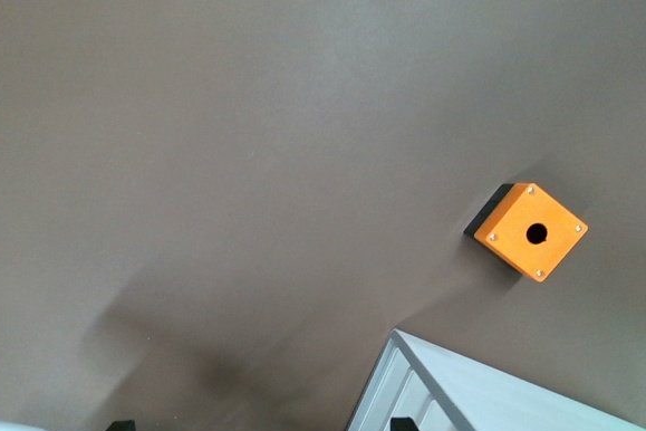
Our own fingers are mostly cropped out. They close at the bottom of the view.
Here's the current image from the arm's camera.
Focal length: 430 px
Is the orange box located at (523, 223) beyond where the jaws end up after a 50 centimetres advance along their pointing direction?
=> no
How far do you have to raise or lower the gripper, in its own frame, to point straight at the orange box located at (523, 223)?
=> up 7.4 centimetres
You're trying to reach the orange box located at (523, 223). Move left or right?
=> right
